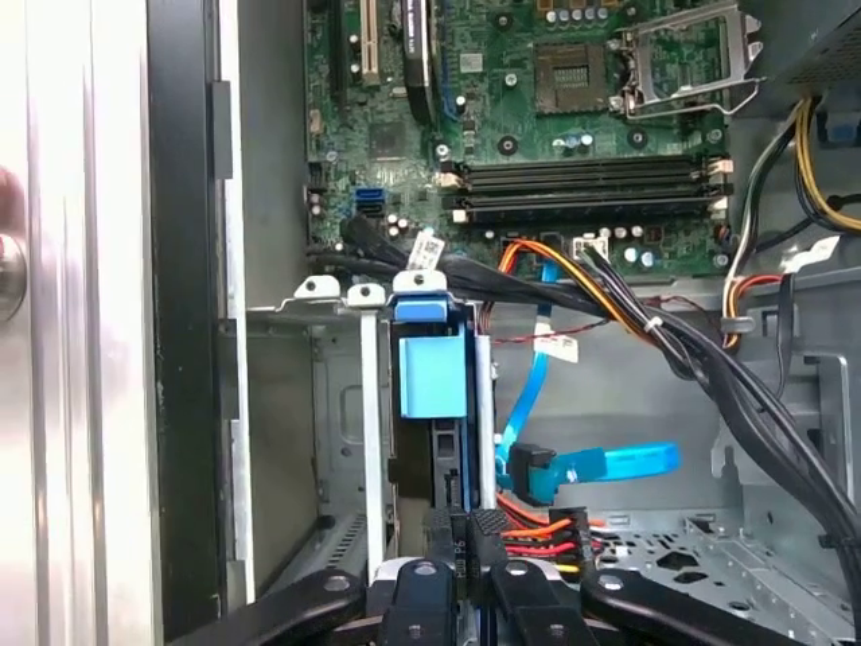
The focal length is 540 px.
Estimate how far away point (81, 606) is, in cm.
34.8
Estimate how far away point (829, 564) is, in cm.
23.7
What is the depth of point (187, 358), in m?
0.162
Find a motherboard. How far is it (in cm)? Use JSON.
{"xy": [482, 121], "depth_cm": 31.5}
